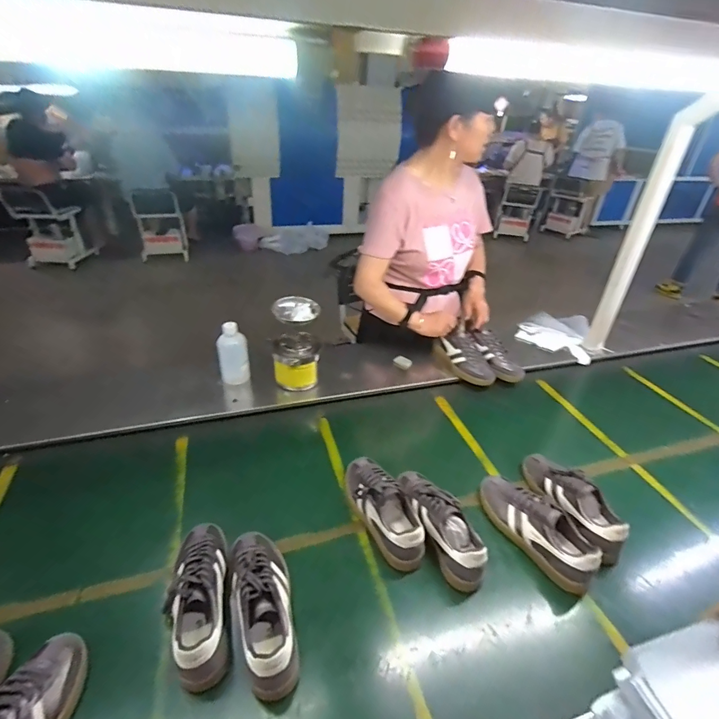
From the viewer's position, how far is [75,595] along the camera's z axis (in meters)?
0.70

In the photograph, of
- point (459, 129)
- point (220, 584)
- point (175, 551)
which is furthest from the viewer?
point (459, 129)

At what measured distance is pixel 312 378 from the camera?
3.697 feet

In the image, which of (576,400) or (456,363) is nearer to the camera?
(456,363)

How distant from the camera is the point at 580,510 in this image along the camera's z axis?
796mm

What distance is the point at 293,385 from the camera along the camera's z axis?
1.11 meters

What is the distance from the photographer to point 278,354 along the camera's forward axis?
1091 millimetres

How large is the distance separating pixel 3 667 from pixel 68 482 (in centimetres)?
39.6

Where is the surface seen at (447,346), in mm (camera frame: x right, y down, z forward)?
(270, -40, 1266)

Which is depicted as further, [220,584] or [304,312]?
[304,312]

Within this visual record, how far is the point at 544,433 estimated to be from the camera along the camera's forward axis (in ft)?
4.95

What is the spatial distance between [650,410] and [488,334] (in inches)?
22.23

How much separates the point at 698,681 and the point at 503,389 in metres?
0.90

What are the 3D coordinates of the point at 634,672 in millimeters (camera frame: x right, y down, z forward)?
(318, 361, 474)

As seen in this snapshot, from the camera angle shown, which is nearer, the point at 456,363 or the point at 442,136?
the point at 442,136

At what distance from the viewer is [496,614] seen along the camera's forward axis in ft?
2.62

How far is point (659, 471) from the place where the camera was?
3.609 ft

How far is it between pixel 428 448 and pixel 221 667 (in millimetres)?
948

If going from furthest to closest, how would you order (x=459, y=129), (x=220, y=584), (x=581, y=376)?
(x=581, y=376)
(x=459, y=129)
(x=220, y=584)

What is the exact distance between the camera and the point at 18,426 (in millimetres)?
1241

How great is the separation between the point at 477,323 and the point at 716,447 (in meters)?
0.67

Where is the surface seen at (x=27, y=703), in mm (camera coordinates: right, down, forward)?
(-427, 443, 529)

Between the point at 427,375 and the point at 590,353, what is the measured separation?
549 mm
